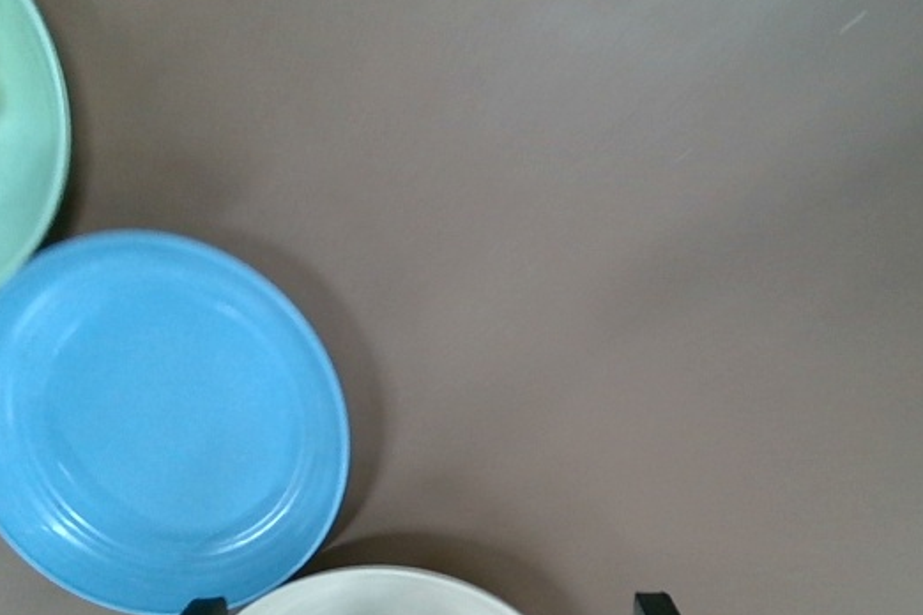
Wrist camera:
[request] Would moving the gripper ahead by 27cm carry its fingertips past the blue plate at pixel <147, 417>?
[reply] Yes.
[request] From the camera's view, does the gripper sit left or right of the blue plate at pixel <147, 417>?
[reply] Right.
